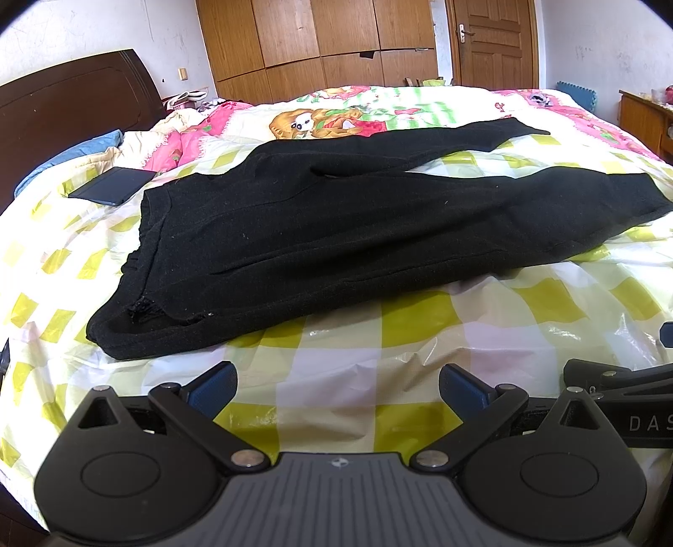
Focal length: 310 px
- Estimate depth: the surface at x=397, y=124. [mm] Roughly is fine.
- About 626 mm from the camera.
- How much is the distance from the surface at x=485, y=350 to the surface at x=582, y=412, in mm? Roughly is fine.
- Straight line: 113 mm.
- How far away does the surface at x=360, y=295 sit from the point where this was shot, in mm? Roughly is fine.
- I'd estimate 253 mm.
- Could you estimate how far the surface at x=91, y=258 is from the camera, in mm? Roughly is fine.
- The surface at x=91, y=258 sits about 372 mm away.
